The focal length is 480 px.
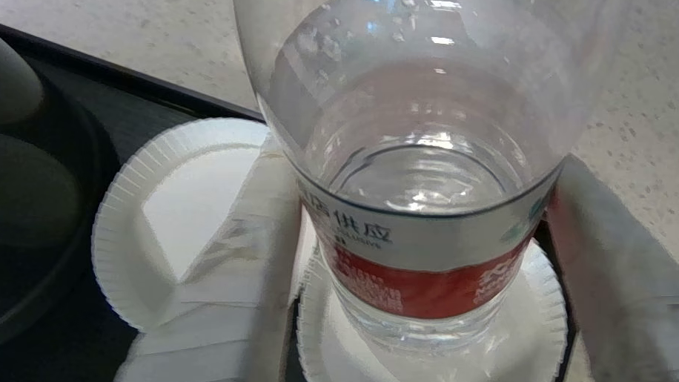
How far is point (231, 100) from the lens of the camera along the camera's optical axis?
0.259m

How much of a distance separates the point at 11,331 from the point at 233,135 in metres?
0.126

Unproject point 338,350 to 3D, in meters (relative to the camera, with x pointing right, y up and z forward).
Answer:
(0.000, -0.066, 0.198)

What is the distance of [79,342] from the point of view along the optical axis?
214 millimetres

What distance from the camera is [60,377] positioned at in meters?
0.209

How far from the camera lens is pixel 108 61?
10.77 inches

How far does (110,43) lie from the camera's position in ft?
0.928

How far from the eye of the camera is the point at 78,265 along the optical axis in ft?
0.732

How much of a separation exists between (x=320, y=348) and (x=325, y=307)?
0.055 feet

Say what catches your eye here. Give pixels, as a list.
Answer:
- bottle (427, 153)

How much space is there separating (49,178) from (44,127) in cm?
2.1

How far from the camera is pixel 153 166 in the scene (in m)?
0.240

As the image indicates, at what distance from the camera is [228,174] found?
23.8 centimetres

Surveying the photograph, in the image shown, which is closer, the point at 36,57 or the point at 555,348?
the point at 555,348

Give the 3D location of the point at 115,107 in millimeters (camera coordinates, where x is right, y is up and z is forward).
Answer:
(-117, 43, 264)

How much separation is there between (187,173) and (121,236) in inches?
1.61
